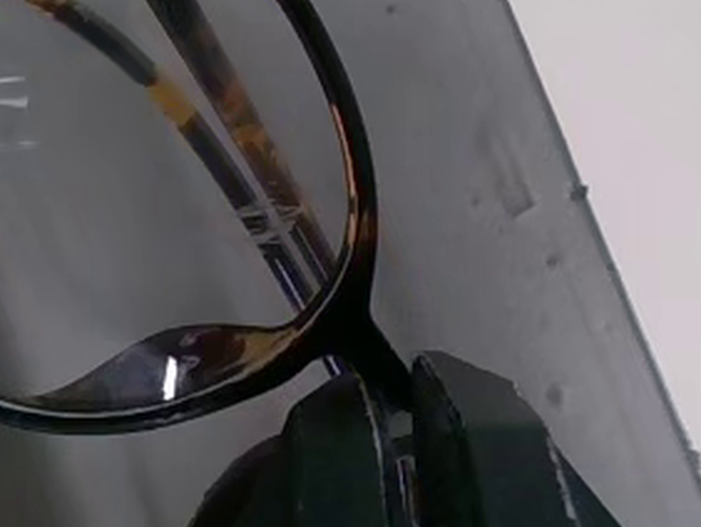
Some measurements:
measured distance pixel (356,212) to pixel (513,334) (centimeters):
5.7
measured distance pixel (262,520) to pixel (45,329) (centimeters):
5.2
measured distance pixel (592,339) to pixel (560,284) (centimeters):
1.0
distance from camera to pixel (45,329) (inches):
4.4
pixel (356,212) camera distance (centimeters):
11.0
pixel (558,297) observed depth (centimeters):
16.0
